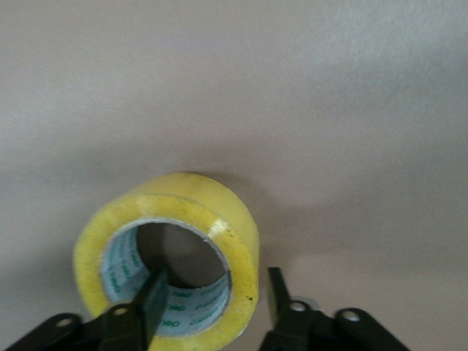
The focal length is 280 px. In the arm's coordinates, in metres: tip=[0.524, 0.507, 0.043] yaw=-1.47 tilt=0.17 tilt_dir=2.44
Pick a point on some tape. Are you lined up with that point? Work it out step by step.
Tape: at (203, 317)
Spot straight below the gripper: (226, 246)
Offset right in the picture ≈ -0.009 m
Offset up in the picture ≈ -0.025 m
Picture right, in the arm's axes = (cos(yaw), sin(yaw)) = (cos(-1.47), sin(-1.47)) = (0.101, -0.995)
Picture up, in the arm's axes = (-sin(yaw), cos(yaw)) = (0.995, 0.101)
Move = offset right * picture right + offset up * picture up = -0.009 * (0.101, -0.995) + (-0.025) * (0.995, 0.101) = (-0.026, 0.006) m
Target = tip + move = (0.524, 0.507) + (-0.026, 0.006) = (0.498, 0.513) m
Length of the move = sqrt((-0.026)^2 + 0.006^2) = 0.027 m
Lined up (within 0.02 m)? 0.027 >= 0.02, so no
